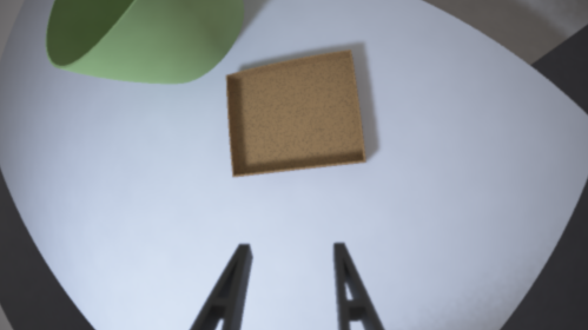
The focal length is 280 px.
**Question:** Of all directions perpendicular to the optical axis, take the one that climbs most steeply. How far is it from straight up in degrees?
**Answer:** 74°

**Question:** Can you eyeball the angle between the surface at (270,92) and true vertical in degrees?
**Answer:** 90°

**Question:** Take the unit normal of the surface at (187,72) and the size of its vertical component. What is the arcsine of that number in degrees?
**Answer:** 12°

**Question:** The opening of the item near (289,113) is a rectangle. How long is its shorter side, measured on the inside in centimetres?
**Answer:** 11.7 cm

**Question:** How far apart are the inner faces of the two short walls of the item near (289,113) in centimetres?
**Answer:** 14.3 cm

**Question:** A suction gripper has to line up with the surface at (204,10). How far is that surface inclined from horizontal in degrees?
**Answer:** 83°

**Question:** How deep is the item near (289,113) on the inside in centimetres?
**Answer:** 1.7 cm

